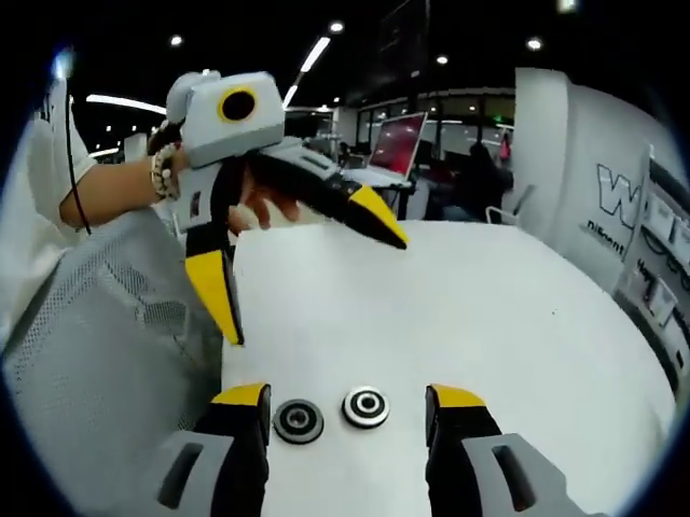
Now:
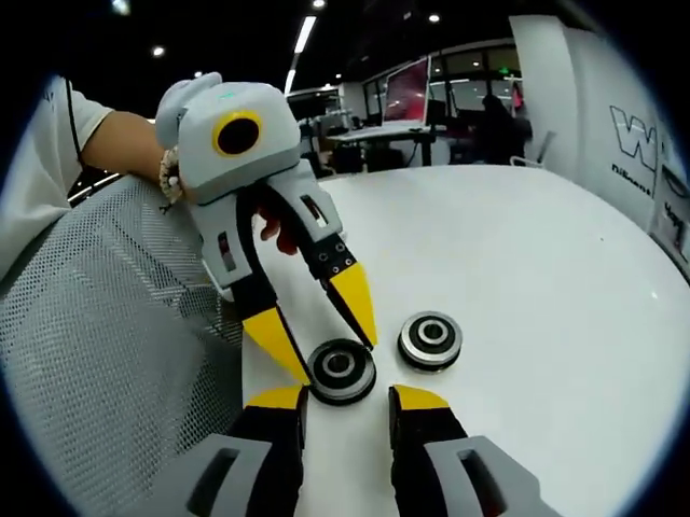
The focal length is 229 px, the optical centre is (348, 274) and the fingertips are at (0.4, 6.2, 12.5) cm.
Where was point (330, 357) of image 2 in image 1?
[292, 412]
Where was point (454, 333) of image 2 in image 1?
[385, 405]
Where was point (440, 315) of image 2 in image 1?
[376, 389]
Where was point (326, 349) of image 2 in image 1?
[289, 405]
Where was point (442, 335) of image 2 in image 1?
[375, 406]
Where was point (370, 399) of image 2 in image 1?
[319, 443]
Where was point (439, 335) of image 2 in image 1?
[372, 405]
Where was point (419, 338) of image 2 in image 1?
[357, 407]
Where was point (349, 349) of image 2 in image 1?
[306, 408]
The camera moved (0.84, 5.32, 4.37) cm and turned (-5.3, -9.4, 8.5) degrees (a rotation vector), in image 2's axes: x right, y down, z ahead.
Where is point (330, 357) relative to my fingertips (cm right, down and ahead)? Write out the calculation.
In image 1: (292, 412)
Lens distortion: too large to triangulate
Estimated depth ≈ 13.6 cm
Right of the camera ≈ -1.1 cm
Down from the camera ≈ 5.2 cm
From the fingertips = (right, down, depth) - fingertips = (-1.1, 5.2, 13.6) - (0.4, 6.2, 12.5) = (-1.5, -1.0, 1.1) cm
Between the fingers? maybe
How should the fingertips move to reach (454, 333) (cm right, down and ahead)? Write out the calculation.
In image 1: (385, 405)
Lens distortion: too large to triangulate
Estimated depth ≈ 13.2 cm
Right of the camera ≈ 6.8 cm
Down from the camera ≈ 3.8 cm
From the fingertips = (right, down, depth) - fingertips = (6.8, 3.8, 13.2) - (0.4, 6.2, 12.5) = (6.4, -2.4, 0.7) cm
Between the fingers? no
